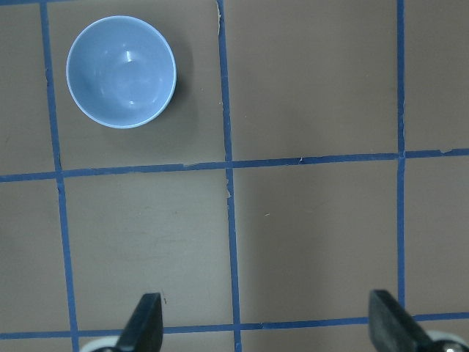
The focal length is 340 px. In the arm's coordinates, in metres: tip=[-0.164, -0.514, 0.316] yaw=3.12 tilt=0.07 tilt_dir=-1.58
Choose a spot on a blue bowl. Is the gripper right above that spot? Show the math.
Blue bowl: pixel (121, 65)
Spot straight below the gripper: (247, 207)
Gap right in the image ≈ -0.166 m
Gap up in the image ≈ 0.197 m
Image right, in the arm's axes = (cos(yaw), sin(yaw)) = (cos(3.12), sin(3.12)) = (-1.000, 0.022)
Image up, in the arm's axes = (-sin(yaw), cos(yaw)) = (-0.022, -1.000)
Move = gap right · image right + gap up · image up = -0.166 · (-1.000, 0.022) + 0.197 · (-0.022, -1.000) = (0.162, -0.201) m
Target = tip + move = (-0.164, -0.514) + (0.162, -0.201) = (-0.002, -0.715) m
Length of the move = √(0.162² + (-0.201)²) = 0.258 m
Lined up (within 0.02 m)? 0.258 ≥ 0.02, so no
